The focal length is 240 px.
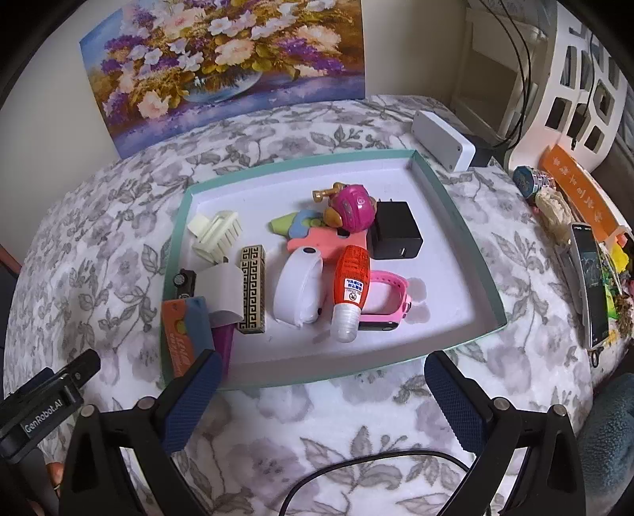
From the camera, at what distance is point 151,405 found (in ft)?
0.20

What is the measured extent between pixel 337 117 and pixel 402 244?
0.972 ft

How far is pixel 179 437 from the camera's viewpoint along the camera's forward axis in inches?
2.43

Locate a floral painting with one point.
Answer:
(222, 68)

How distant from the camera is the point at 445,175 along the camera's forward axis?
0.28 m

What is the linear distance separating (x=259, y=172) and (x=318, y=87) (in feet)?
0.91

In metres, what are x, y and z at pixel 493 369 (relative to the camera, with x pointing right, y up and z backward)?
(0.157, -0.082, -0.170)

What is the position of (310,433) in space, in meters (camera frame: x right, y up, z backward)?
(-0.008, -0.119, -0.163)

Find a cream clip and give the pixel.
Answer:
(216, 234)

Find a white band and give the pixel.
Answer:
(299, 290)

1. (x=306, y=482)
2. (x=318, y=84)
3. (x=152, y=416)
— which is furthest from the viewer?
(x=318, y=84)

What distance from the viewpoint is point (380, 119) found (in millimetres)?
347

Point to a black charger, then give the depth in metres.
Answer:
(394, 236), 0.199 metres

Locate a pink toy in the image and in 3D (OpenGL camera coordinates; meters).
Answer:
(351,208), at (0.023, 0.055, -0.184)

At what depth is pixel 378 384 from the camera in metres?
0.18

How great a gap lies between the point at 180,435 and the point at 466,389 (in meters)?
0.10

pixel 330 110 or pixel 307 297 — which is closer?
pixel 307 297

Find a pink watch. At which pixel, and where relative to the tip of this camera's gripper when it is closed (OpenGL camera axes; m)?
(386, 302), offset (0.056, 0.017, -0.076)

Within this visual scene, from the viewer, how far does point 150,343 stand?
201 millimetres

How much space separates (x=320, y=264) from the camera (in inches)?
7.64

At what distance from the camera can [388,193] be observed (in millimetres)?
263

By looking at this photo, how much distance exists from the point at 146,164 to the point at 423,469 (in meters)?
0.62
